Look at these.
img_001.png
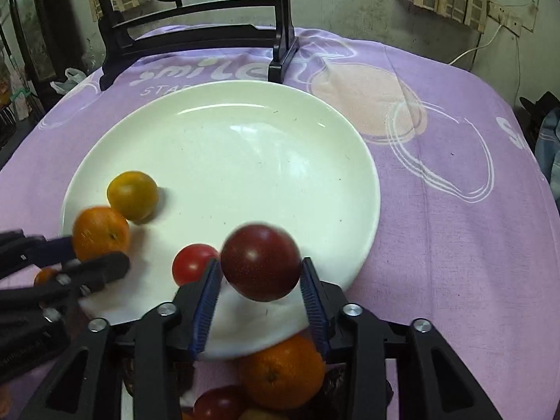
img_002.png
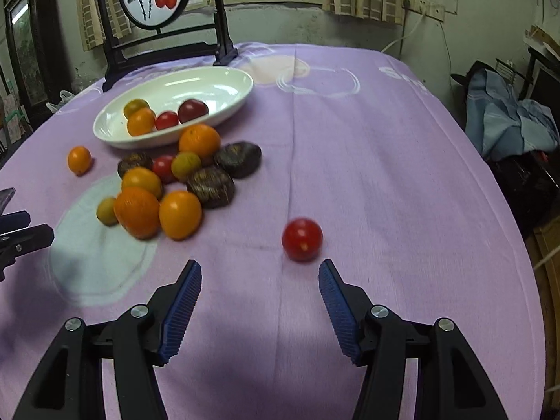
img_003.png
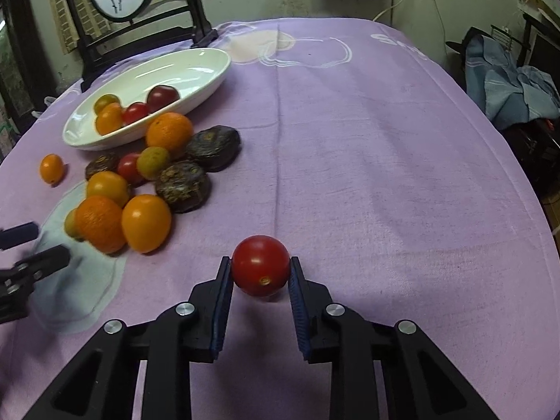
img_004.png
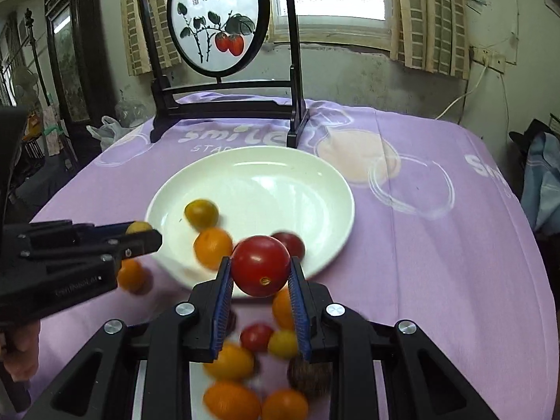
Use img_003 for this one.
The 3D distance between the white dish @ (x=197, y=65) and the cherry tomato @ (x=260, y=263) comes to 34.7 centimetres.
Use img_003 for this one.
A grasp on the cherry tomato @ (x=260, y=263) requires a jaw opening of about 2.6 centimetres.
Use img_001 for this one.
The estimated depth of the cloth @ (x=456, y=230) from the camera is 15.2 centimetres.
